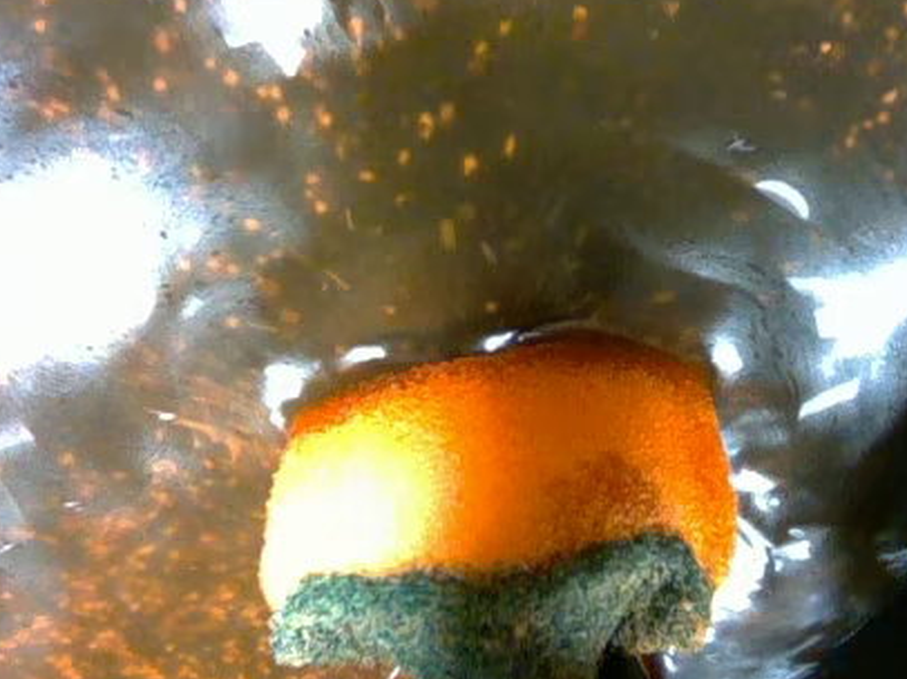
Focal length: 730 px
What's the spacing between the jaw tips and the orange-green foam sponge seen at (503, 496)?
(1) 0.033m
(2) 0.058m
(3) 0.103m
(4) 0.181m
1
